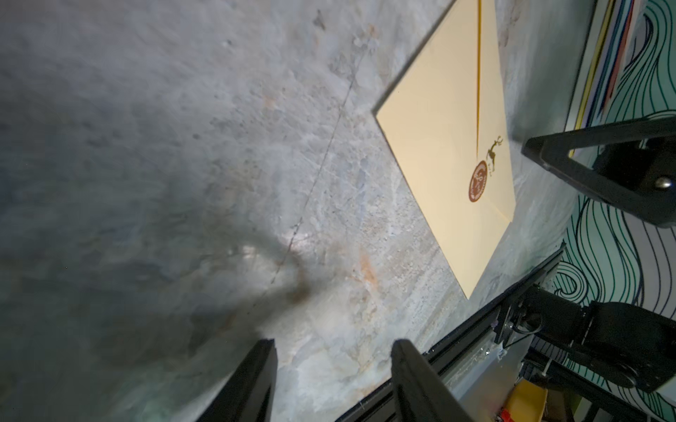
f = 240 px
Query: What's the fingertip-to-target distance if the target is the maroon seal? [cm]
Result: approx 16.7 centimetres
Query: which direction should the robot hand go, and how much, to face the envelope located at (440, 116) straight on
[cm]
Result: I'd say 6.1 centimetres right and 7.4 centimetres up.
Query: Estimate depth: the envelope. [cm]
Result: I'd say 13.5 centimetres.
